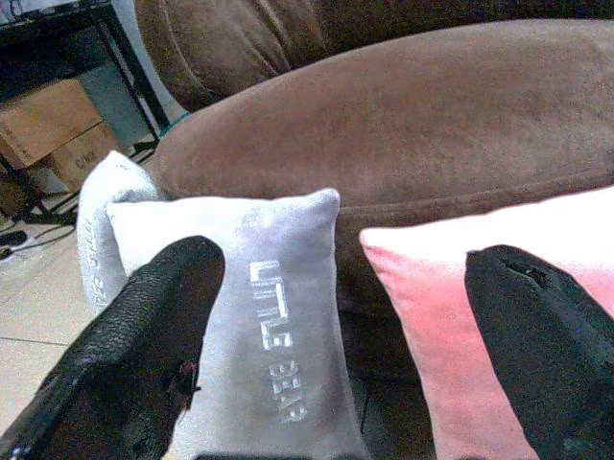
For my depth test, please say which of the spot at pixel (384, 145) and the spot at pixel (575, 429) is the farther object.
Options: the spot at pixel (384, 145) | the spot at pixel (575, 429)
the spot at pixel (384, 145)
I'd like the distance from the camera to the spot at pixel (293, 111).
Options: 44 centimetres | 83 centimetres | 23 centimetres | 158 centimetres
44 centimetres
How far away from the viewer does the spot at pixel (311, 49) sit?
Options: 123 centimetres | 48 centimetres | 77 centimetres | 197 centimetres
77 centimetres
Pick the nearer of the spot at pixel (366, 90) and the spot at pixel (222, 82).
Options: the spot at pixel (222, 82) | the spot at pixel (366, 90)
the spot at pixel (366, 90)
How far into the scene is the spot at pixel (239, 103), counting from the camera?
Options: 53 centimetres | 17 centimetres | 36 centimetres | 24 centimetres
53 centimetres
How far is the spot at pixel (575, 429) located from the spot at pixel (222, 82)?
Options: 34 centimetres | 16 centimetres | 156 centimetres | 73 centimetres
73 centimetres
